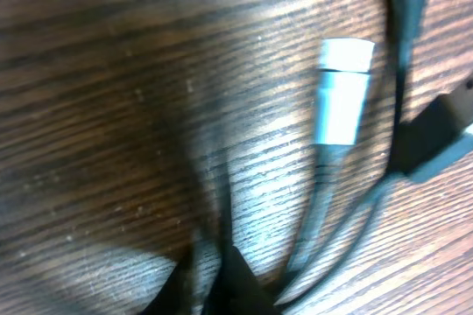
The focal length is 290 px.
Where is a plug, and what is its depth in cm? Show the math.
Pixel: (447, 130)
Endpoints: (433, 101), (472, 150)
Size in the image = sqrt((472 - 433)^2 + (150 - 101)^2) = 63 px
Physical size: about 1.7 cm
Depth = focal length * physical size / size in the image = 290 * 1.7 / 63 = 7.8 cm
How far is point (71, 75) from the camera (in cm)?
6.5
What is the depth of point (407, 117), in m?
0.09
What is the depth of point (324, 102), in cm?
8.2
